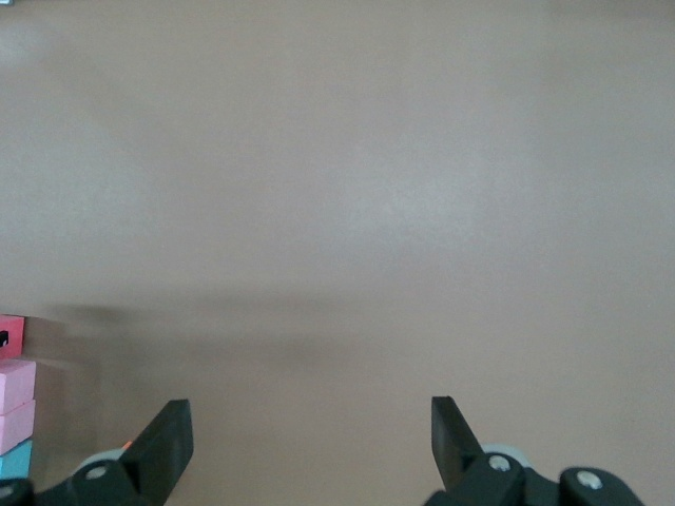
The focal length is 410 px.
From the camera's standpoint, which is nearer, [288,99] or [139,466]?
[139,466]

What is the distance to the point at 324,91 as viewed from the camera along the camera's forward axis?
2.087 ft

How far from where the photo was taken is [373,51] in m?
0.63

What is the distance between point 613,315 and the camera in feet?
2.09

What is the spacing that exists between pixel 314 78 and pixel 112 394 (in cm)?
61.1

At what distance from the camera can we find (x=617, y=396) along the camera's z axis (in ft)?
2.11

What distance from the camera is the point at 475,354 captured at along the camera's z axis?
0.65m

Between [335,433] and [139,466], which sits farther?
[335,433]

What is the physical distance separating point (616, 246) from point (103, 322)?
0.83 metres

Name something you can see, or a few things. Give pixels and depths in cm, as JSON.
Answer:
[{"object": "red block", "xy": [12, 335], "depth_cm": 63.9}]

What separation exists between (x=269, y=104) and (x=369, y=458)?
589 millimetres

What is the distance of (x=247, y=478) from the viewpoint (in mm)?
669

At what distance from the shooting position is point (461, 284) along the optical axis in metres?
0.64

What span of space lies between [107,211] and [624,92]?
2.741 ft

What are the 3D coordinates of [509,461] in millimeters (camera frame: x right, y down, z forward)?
(44, 53, 104)

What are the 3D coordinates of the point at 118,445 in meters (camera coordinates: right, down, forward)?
(-0.369, 0.318, 0.673)

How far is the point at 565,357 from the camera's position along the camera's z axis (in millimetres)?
643
